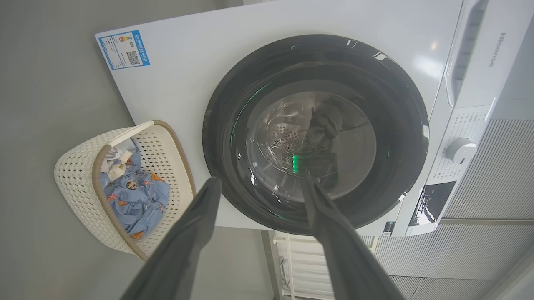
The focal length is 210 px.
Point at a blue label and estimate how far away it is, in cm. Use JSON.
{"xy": [123, 46], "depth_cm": 42.3}
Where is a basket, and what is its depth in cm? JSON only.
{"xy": [76, 171], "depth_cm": 33.6}
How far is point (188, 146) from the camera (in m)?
0.53
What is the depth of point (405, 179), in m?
0.42
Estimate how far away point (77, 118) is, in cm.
40.4
